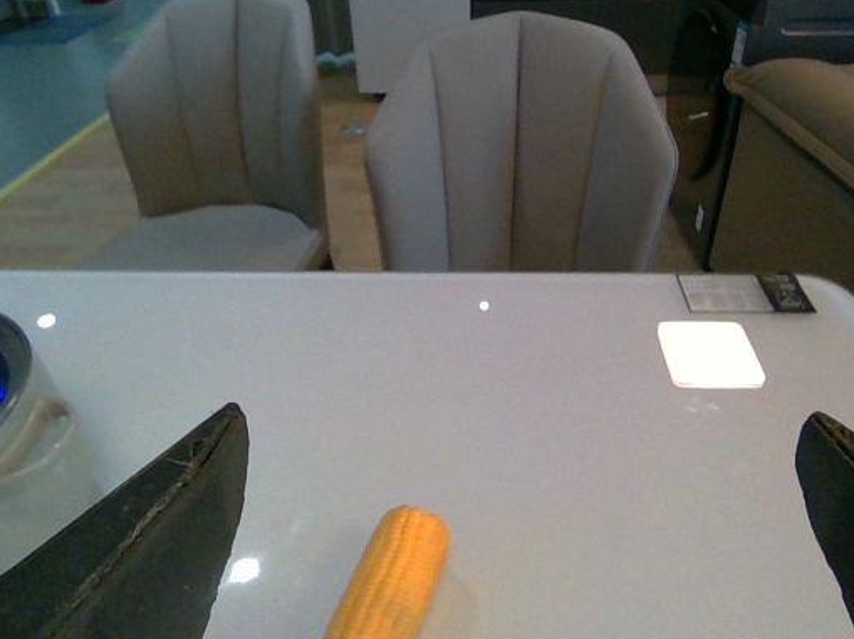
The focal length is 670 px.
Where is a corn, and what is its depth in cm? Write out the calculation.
Position in the image: (383, 606)
Opposite edges: (348, 584), (422, 617)
Apparent span = sqrt((422 - 348)**2 + (617 - 584)**2) = 81 px
Physical span ~ 4.7 cm
Distance = focal length * physical span / apparent span = 670 * 4.7 / 81 = 38.9 cm
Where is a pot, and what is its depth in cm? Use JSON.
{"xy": [9, 451], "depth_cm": 37.3}
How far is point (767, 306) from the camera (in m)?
0.727
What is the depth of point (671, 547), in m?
0.474
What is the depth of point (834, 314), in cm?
71.7
